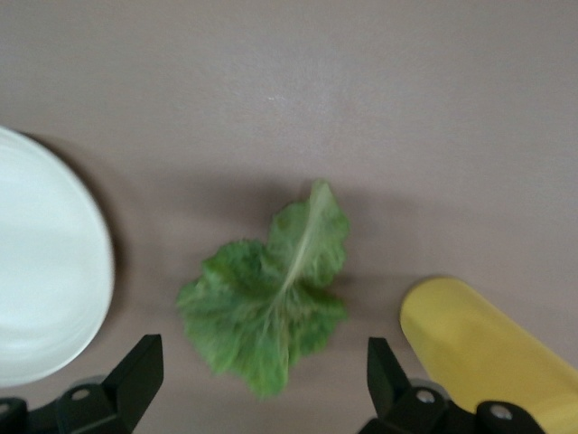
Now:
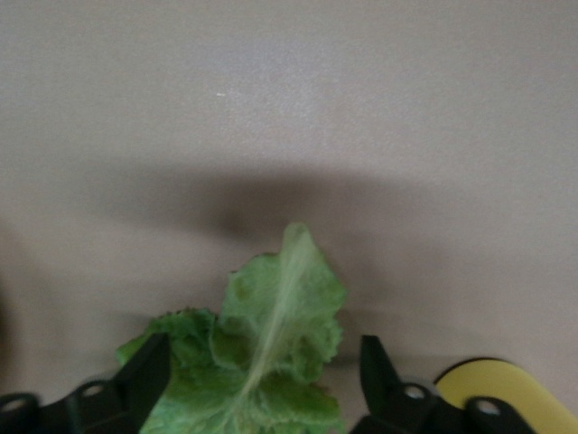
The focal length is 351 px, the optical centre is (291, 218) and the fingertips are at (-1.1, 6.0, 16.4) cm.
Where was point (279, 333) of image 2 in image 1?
[307, 249]
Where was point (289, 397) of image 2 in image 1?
[312, 294]
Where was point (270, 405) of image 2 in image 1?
[299, 299]
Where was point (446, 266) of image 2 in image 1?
[416, 214]
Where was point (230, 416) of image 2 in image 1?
[273, 307]
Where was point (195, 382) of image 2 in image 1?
[249, 286]
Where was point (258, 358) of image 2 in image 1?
[292, 267]
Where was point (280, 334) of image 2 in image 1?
[307, 250]
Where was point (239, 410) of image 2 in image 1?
[279, 303]
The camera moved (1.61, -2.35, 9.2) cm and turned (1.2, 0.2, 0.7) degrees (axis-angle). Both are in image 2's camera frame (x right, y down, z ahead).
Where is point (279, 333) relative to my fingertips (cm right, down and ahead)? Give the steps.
Same point in image 1: (307, 249)
Lens distortion: small
Corrected for the turn = (307, 249) rotated by (-1.2, -0.2, -0.7) degrees = (306, 256)
Parallax in y = 256 - 333 = -77 px
Pixels from centre = 256 - 218 = 38 px
Depth = (focal length × move down - pixels from centre × move ahead) / parallax = (351 × (-2.35) - 38 × 9.2) / (-77) = (-824.85 - 349.6) / (-77) = -1174.45 / (-77) = 15.3 cm
Right of the camera = (x - centre x) × depth / focal length = (279 - 291) × 15.3 / 351 = -0.5 cm
Down from the camera = (y - centre y) × depth / focal length = (333 - 218) × 15.3 / 351 = 5.0 cm
Offset = (right, down, depth) - fingertips = (-0.5, 5.0, 15.3) - (-1.1, 6.0, 16.4) = (0.6, -1.0, -1.1) cm
If I closed now, would that point be between the fingertips? maybe
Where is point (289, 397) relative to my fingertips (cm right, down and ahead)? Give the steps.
Same point in image 1: (312, 294)
Lens distortion: small
Corrected for the turn = (312, 294) rotated by (-1.2, -0.2, -0.7) degrees = (312, 301)
Parallax in y = 301 - 397 = -96 px
Pixels from centre = 301 - 218 = 83 px
Depth = (focal length × move down - pixels from centre × move ahead) / parallax = (351 × (-2.35) - 83 × 9.2) / (-96) = (-824.85 - 763.6) / (-96) = -1588.45 / (-96) = 16.5 cm
Right of the camera = (x - centre x) × depth / focal length = (289 - 291) × 16.5 / 351 = -0.1 cm
Down from the camera = (y - centre y) × depth / focal length = (397 - 218) × 16.5 / 351 = 8.4 cm
Offset = (right, down, depth) - fingertips = (-0.1, 8.4, 16.5) - (-1.1, 6.0, 16.4) = (1.0, 2.4, 0.1) cm
If I closed now, would that point be between the fingertips? no
